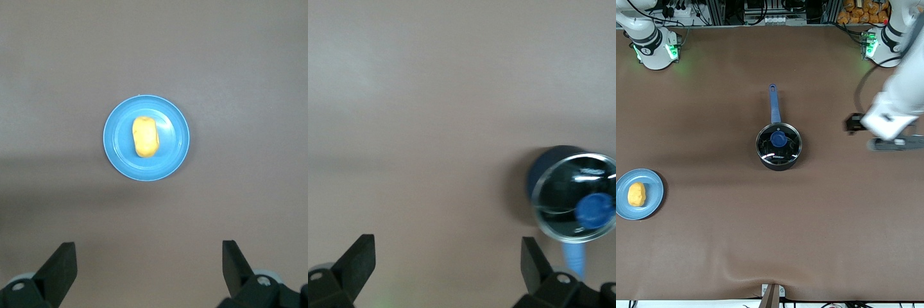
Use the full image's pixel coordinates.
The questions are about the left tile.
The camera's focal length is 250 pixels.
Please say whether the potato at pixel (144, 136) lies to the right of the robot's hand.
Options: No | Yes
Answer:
No
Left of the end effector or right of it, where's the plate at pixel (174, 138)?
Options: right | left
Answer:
right
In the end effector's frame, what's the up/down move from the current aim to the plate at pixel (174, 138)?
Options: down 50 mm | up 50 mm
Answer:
up 50 mm
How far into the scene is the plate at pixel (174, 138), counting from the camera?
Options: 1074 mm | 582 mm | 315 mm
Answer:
582 mm
